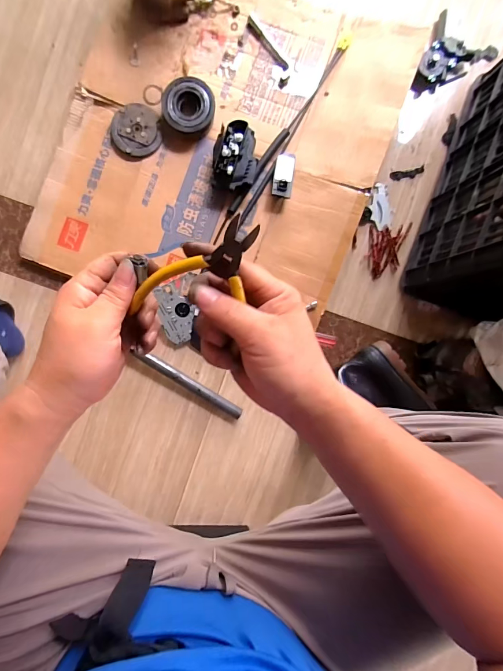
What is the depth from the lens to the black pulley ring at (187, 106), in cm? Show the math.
Edge pixels: (187, 76), (187, 136)
Actual size across the view ~ 12.2 cm
Size in the image = 136 - 76 = 60 px
Focal length ~ 340 px
Distance from the camera = focal length * actual size / size in the image = 340 * 12.2 / 60 = 69.1 cm
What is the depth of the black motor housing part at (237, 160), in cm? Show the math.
Edge pixels: (235, 119), (235, 191)
Actual size across the view ~ 14.4 cm
Size in the image = 191 - 119 = 72 px
Distance from the camera = focal length * actual size / size in the image = 340 * 14.4 / 72 = 68.0 cm
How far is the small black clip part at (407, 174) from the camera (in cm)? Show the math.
Edge pixels: (389, 177), (424, 170)
Actual size across the view ~ 7.7 cm
Size in the image = sqrt((424 - 389)**2 + (177 - 170)**2) = 36 px
Distance from the camera = focal length * actual size / size in the image = 340 * 7.7 / 36 = 72.7 cm
